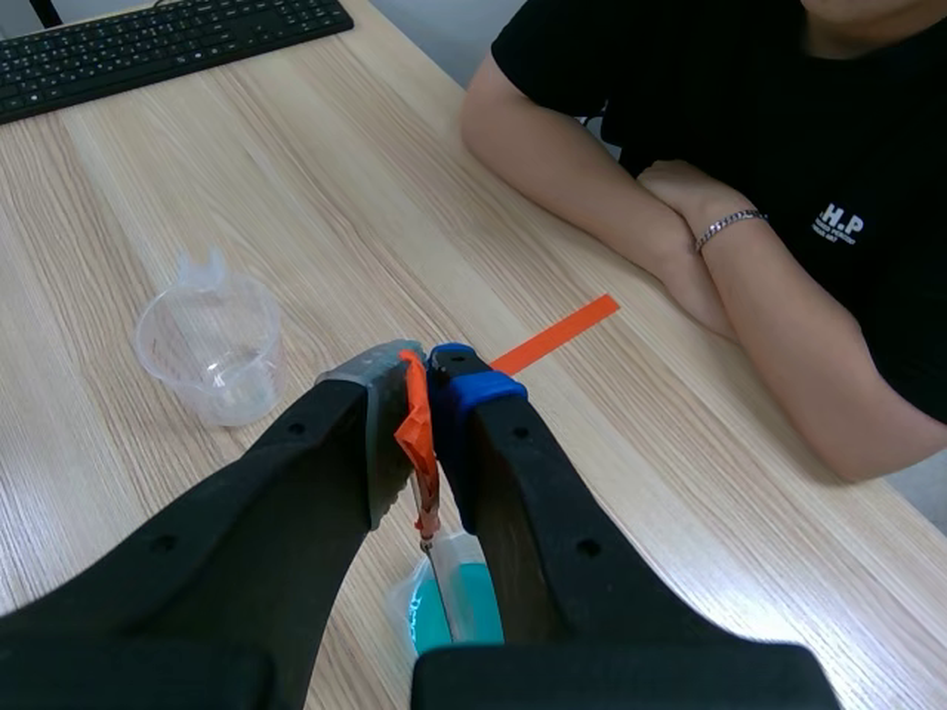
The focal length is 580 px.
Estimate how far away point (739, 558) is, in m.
0.426
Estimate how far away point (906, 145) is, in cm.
39.5
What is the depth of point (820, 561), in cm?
42.9
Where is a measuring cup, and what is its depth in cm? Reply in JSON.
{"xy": [209, 333], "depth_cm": 45.8}
